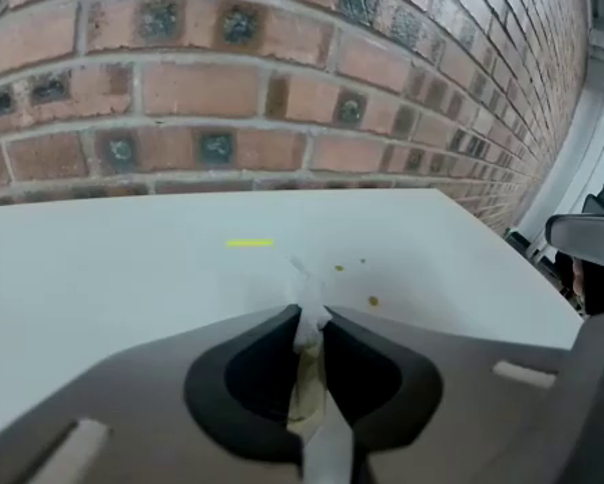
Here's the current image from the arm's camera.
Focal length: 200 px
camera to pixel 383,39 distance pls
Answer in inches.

The camera is 6.0in from pixel 383,39.

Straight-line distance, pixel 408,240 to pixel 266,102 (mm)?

roughly 216mm

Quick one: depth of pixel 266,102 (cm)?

I'd say 17.1cm.

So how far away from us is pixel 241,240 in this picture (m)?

Depth: 0.173m.

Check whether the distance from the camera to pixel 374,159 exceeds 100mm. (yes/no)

yes

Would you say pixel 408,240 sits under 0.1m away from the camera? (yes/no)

no

